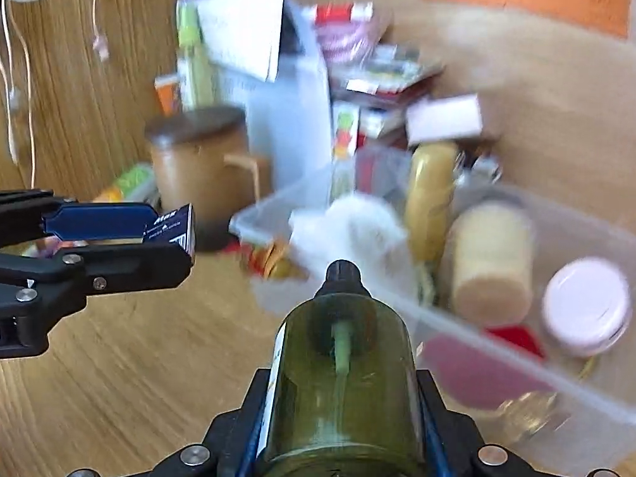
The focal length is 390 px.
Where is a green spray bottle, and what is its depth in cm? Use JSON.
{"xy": [342, 402], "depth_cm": 7.9}
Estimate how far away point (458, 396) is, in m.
0.198
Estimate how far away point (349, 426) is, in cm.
7.3
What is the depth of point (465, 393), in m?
0.193
